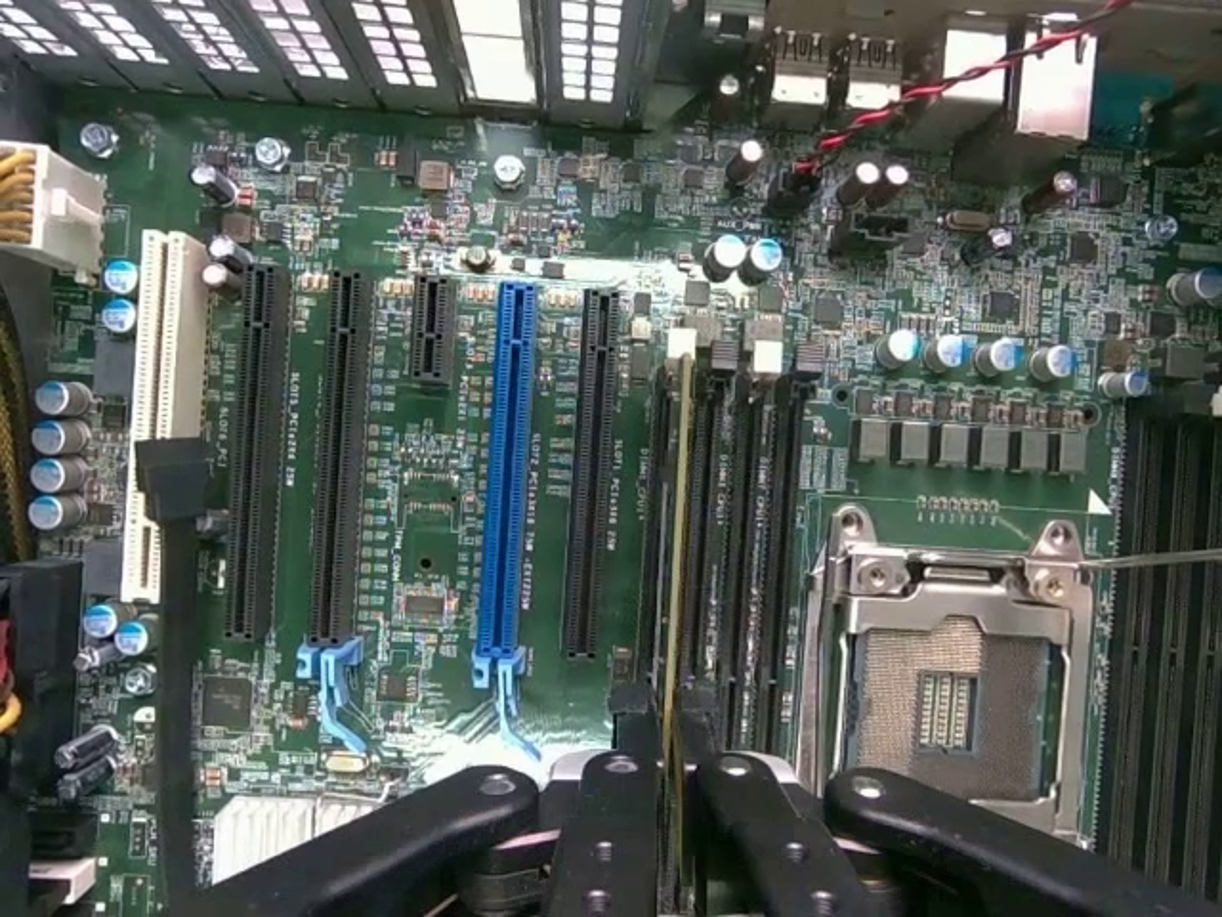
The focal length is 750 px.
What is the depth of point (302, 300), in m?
0.187
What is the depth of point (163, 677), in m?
0.175
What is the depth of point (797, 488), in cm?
18.9
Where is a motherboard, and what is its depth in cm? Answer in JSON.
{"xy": [541, 402], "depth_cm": 18.9}
